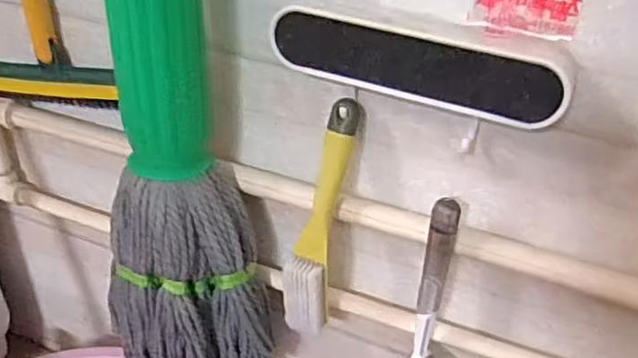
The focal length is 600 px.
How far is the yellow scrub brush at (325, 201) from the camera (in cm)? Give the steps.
Edge pixels: (343, 97), (299, 334)
True size parallel to the image plane ≈ 21.8 cm
Apparent size = √((343 - 299)² + (334 - 97)²) = 241 px
Depth = focal length × true size / apparent size = 600 × 21.8 / 241 = 54.3 cm
